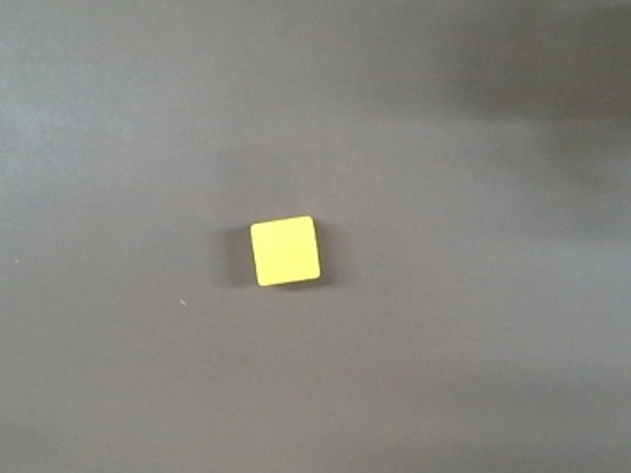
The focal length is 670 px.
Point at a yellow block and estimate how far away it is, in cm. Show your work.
Location: (284, 243)
Endpoints: (255, 255), (316, 246)
Size in pixels = √((316 - 255)² + (255 - 246)²) = 62 px
Physical size ≈ 4.9 cm
Distance from the camera = focal length · physical size / size in pixels = 670 · 4.9 / 62 = 53.0 cm
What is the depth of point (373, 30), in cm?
55.6
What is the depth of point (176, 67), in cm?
56.3
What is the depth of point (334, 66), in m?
0.560
